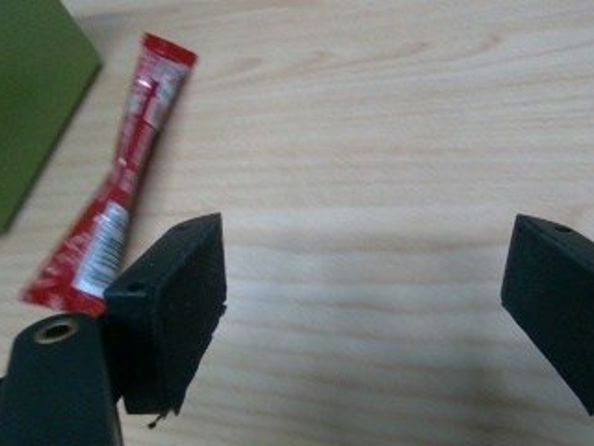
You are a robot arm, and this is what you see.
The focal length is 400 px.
**Estimate the distance from the camera to the spot at pixel x=88, y=275. Report lengths in centimetres.**
Approximately 15 cm.

**Give me the depth of the spot at pixel x=524, y=58. Report lengths in centimetres.**
Approximately 17 cm.

**The spot at pixel x=589, y=268 is how far from the camera in centimetres?**
Approximately 7 cm.

**depth from camera for the spot at pixel x=442, y=218
Report lengths in centimetres.**
Approximately 14 cm.

**For the spot at pixel x=127, y=78 and the spot at pixel x=387, y=131, whose distance to the camera is larger?**
The spot at pixel x=127, y=78.

**If I'm looking through this camera, how far away is the spot at pixel x=518, y=378 in centimetres?**
Approximately 11 cm.

**Checking: how far is the spot at pixel x=387, y=131 from the spot at pixel x=589, y=268 in centimetres?**
Approximately 11 cm.

